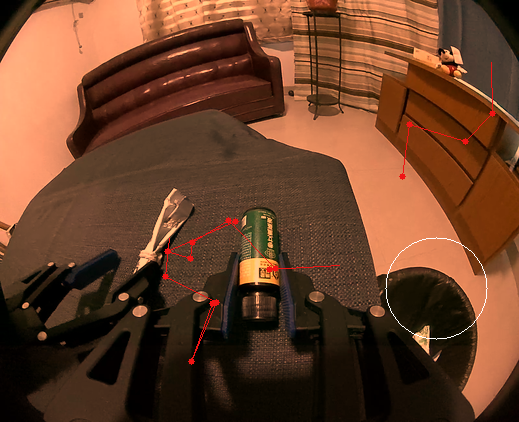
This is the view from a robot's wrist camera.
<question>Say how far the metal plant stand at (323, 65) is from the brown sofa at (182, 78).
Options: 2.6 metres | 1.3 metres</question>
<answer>1.3 metres</answer>
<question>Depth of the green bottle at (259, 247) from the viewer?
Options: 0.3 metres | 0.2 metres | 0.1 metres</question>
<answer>0.1 metres</answer>
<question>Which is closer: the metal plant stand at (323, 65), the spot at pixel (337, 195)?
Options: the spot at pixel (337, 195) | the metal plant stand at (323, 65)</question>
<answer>the spot at pixel (337, 195)</answer>
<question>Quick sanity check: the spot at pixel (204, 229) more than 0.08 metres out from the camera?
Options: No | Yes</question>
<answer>Yes</answer>
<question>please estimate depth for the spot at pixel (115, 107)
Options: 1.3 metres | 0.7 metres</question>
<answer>1.3 metres</answer>
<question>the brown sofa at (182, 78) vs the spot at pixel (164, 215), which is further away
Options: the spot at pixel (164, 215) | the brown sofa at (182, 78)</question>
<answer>the brown sofa at (182, 78)</answer>
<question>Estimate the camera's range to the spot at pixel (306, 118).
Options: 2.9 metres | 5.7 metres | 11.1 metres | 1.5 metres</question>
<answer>1.5 metres</answer>
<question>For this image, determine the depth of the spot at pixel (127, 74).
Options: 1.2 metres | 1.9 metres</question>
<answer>1.2 metres</answer>
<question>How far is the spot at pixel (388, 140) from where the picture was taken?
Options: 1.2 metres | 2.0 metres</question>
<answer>1.2 metres</answer>
